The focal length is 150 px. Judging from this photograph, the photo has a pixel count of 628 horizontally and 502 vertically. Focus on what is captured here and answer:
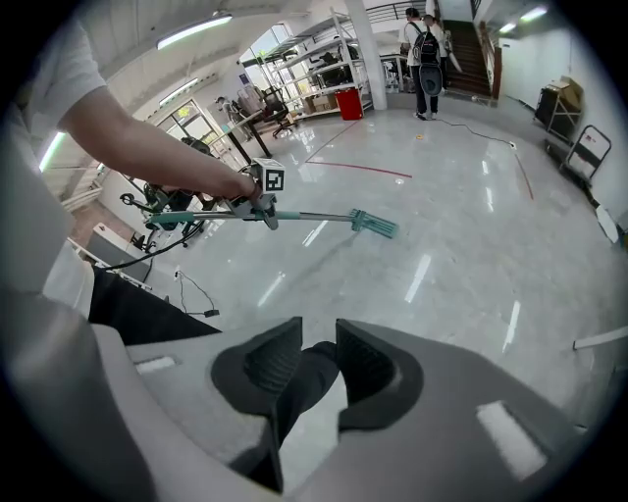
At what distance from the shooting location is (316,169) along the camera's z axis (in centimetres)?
135.0

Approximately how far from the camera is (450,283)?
1.853 feet

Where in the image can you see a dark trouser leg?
[305,377]

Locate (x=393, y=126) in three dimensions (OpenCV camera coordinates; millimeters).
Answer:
(923, -1516, 1372)

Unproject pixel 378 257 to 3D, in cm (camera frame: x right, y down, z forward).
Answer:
(32.2, 3.5, 76.0)

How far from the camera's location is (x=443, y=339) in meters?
0.472

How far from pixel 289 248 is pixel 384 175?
0.917 meters

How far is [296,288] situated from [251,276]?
0.382 meters

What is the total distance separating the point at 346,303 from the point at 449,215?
81.3 cm

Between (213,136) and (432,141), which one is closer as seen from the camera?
(432,141)

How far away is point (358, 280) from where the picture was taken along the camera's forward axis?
73.7cm

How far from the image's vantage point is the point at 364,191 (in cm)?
100.7

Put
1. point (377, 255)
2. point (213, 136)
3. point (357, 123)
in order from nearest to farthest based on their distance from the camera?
point (377, 255) → point (357, 123) → point (213, 136)

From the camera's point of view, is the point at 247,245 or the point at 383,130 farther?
the point at 383,130

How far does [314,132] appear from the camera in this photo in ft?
6.292

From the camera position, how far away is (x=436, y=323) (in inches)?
20.38

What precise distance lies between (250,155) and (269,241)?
7.412 feet

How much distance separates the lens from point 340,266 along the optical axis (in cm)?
80.8
